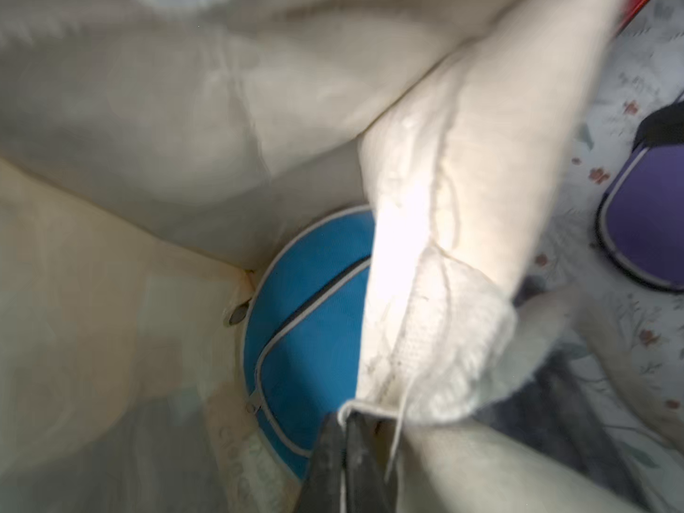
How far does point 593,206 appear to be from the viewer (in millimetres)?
291

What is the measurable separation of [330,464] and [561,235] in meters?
0.306

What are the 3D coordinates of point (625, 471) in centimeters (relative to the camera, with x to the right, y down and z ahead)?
(21.4, 15.1, 23.4)

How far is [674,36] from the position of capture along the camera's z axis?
0.325m

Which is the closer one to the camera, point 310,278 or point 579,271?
point 310,278

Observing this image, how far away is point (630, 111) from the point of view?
0.310 meters

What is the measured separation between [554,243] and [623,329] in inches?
3.27

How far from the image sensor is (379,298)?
0.329 feet

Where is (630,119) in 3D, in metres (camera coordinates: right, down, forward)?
(0.290, -0.128, 0.308)

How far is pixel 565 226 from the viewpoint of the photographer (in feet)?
0.949

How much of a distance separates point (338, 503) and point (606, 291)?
0.309 m

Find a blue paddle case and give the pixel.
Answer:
(306,327)

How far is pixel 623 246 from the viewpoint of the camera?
26.1 centimetres

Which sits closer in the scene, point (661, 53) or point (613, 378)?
point (613, 378)

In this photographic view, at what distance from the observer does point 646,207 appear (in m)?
0.266

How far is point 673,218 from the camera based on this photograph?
0.259 metres

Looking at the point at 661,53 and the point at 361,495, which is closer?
the point at 361,495

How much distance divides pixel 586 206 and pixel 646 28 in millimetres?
217
